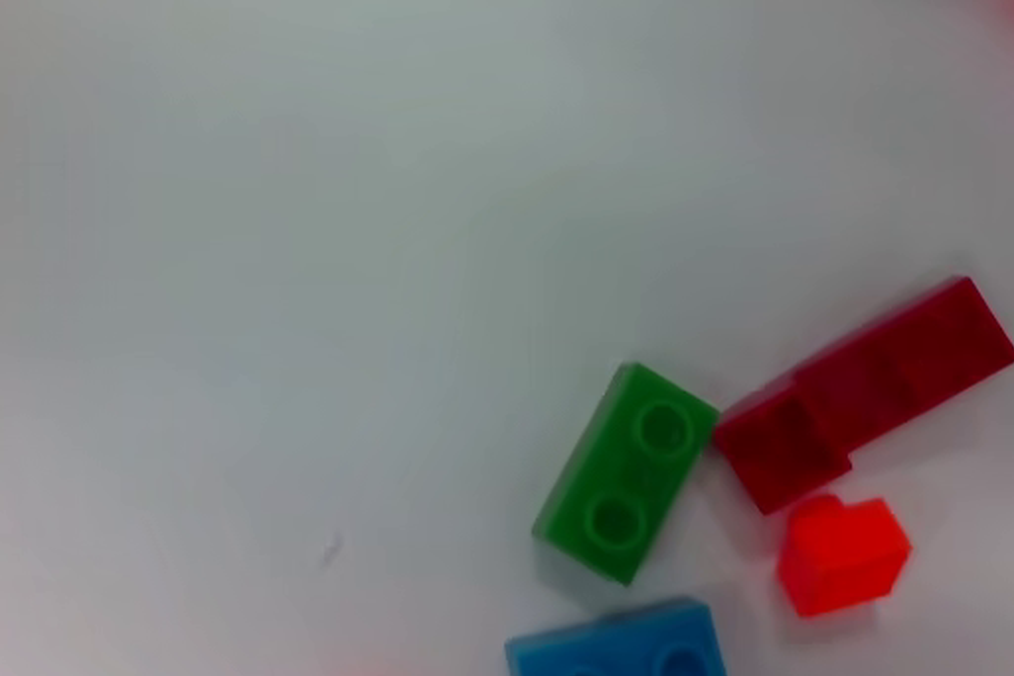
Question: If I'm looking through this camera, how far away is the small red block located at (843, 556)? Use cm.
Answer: 18.3 cm

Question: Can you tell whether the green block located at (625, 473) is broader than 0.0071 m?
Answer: yes

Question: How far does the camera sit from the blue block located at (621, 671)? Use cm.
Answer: 18.2 cm

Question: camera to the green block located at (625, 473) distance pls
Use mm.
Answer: 187 mm

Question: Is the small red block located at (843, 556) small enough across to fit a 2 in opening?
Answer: yes

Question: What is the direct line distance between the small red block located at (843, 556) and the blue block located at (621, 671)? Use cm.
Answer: 3.8 cm

